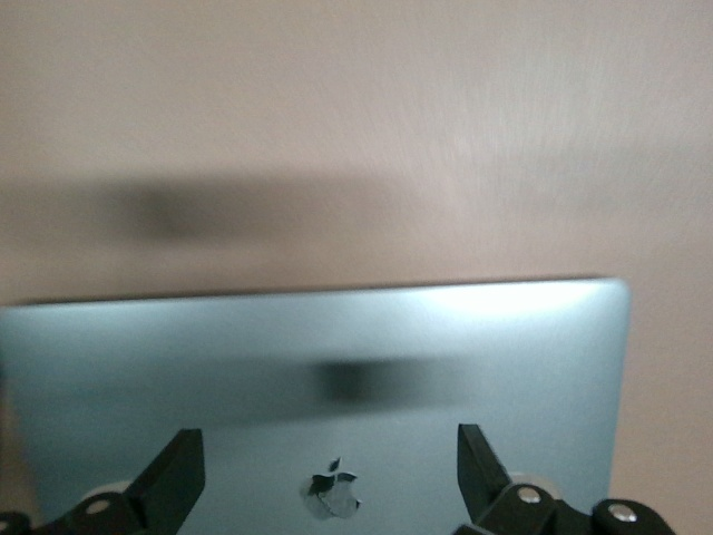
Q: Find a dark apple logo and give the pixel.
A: [331, 494]
